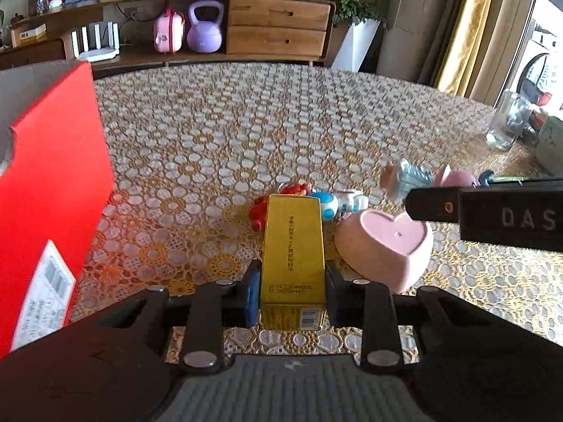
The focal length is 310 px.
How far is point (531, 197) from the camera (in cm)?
7.6
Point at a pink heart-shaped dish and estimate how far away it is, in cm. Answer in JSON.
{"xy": [383, 244], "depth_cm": 19.3}
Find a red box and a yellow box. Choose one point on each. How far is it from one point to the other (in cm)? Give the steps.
Red box: at (33, 207), depth ≈ 11.5 cm
Yellow box: at (294, 261), depth ≈ 14.1 cm
Difference across the image ≈ 13.1 cm
Depth difference = 14.1 - 11.5 = 2.6 cm
Straight-line distance = √(difference across the image² + depth difference²) = √(13.1² + 2.6²) = 13.4 cm
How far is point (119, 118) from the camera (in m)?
0.307
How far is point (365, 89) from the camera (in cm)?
44.3
